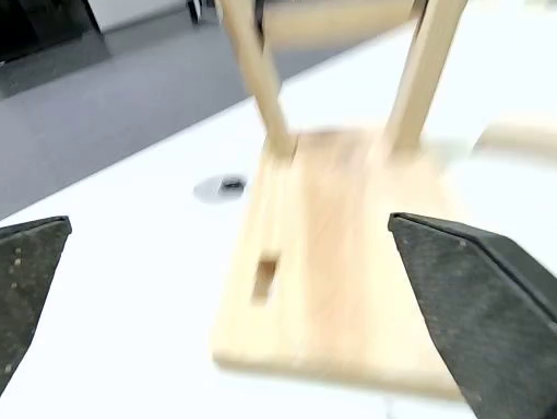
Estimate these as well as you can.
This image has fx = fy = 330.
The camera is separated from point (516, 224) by 23.9 centimetres.
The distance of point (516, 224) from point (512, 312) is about 21.8 centimetres.
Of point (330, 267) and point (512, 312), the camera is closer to point (512, 312).
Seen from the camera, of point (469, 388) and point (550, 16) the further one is point (550, 16).
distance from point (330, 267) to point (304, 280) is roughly 1.8 centimetres
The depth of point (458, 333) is 7.2 centimetres.
